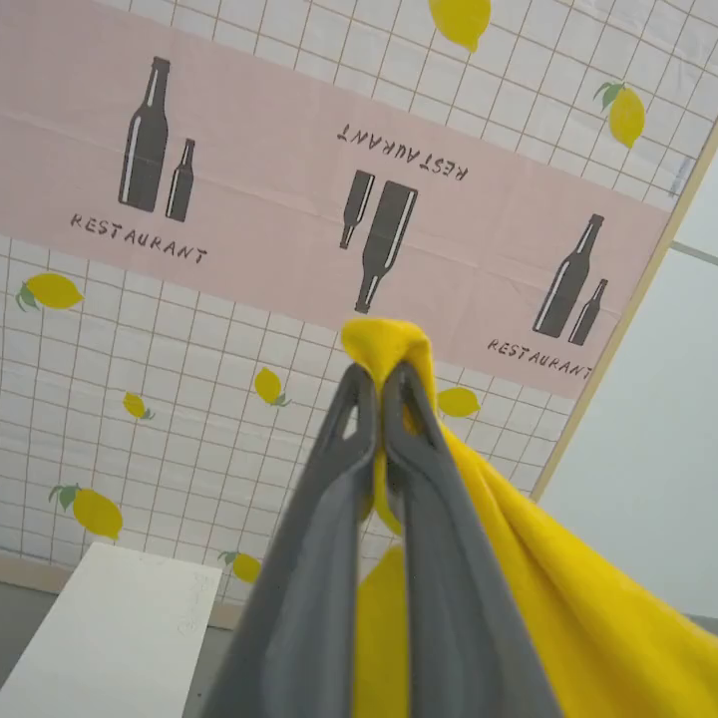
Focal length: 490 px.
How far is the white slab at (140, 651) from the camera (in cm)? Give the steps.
True span ≈ 22.2 cm
Opposite edges: (39, 629), (196, 663)
Apparent span = √((196 − 39)² + (663 − 629)²) = 161 px
Distance from the camera = focal length × true span ÷ apparent span = 490 × 22.2 ÷ 161 = 67.6 cm
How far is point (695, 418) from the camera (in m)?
1.022
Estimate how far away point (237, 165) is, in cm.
61.5
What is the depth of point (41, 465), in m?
0.748
